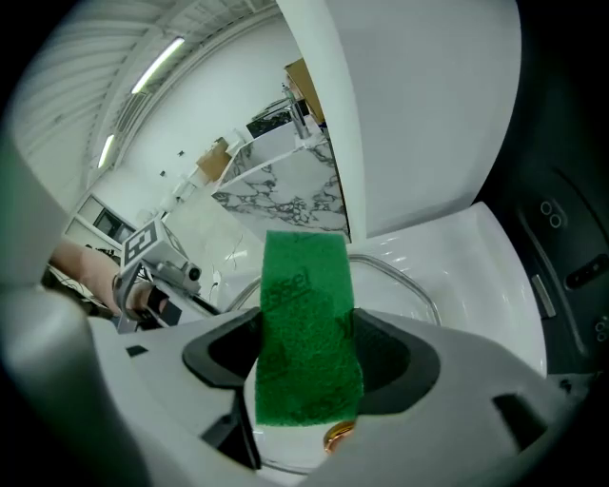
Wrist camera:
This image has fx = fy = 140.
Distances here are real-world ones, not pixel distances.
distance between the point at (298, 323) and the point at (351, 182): 22.4 cm
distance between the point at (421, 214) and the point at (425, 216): 1.7 cm
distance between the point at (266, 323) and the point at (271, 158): 89.6 cm
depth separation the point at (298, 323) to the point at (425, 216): 10.9 cm
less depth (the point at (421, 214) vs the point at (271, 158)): The point at (421, 214)
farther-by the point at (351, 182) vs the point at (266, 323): 13.3 cm
